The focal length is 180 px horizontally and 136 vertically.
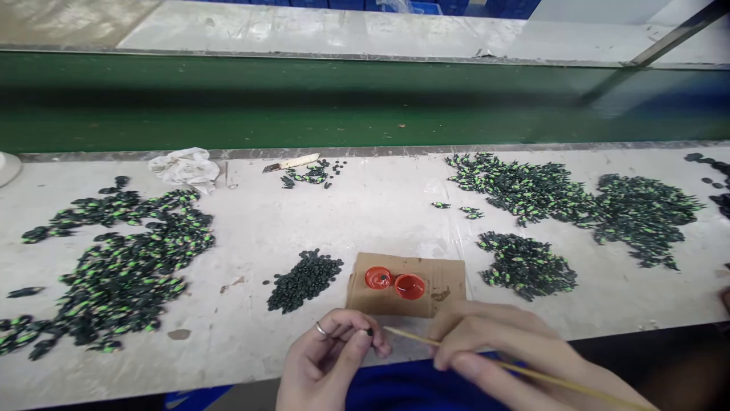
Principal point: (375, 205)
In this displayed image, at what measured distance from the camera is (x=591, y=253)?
29.4cm

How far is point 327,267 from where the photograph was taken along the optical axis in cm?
25.5

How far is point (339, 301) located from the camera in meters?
0.24

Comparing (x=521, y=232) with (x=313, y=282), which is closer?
(x=313, y=282)

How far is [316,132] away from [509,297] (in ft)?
1.66

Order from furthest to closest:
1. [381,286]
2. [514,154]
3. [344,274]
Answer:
[514,154]
[344,274]
[381,286]

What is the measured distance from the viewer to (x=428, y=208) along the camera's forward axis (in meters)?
0.31

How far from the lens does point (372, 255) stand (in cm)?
26.9

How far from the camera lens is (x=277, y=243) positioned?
26.8 centimetres

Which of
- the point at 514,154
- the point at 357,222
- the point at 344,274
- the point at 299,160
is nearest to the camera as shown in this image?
the point at 344,274

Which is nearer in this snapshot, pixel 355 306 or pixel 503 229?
pixel 355 306

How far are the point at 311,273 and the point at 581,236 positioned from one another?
454mm

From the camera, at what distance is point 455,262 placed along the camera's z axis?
269 millimetres

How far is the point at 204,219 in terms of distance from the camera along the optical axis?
273 mm

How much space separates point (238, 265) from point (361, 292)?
0.18 meters

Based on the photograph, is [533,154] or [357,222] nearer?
[357,222]

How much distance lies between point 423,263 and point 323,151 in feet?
1.03

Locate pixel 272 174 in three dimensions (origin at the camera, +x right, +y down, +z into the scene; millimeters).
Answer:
(-182, -72, 313)

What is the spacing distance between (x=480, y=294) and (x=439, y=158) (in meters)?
0.31

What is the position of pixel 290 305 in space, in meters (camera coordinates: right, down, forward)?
(-0.113, 0.176, 0.235)

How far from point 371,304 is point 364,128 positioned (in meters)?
0.42

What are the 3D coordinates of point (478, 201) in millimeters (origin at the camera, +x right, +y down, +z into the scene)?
(188, -9, 320)

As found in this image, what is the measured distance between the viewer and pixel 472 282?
0.858 ft
